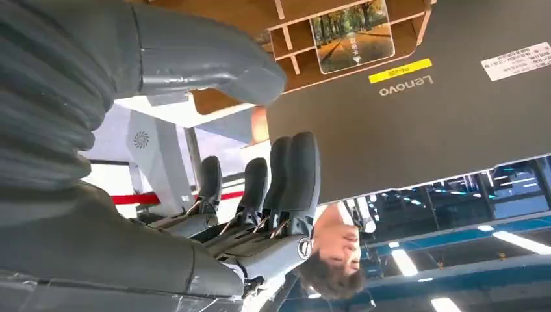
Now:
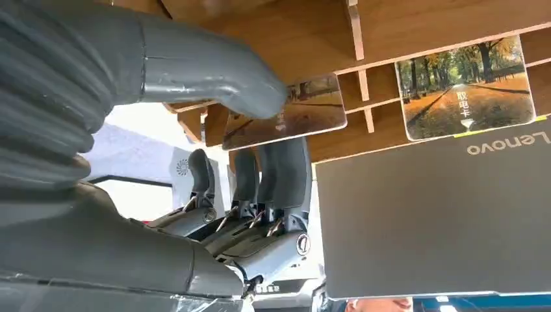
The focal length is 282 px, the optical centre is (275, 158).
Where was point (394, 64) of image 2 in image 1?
[309, 20]
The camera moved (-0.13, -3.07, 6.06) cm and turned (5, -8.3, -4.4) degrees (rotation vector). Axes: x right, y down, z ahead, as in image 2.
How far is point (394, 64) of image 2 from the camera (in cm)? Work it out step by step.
Same point in image 1: (309, 20)
Lens distortion: small
Corrected for the turn = (309, 20) rotated by (-5, 8.3, 4.4) degrees = (359, 50)
Disparity in x = 359 − 394 = -35 px
Pixels from centre = 359 − 275 = 84 px
Depth = (focal length × move right − pixels from centre × move ahead) ÷ disparity = (282 × (-0.13) − 84 × 6.06) ÷ (-35) = (-36.66 − 509.04) ÷ (-35) = -545.7 ÷ (-35) = 15.6 cm
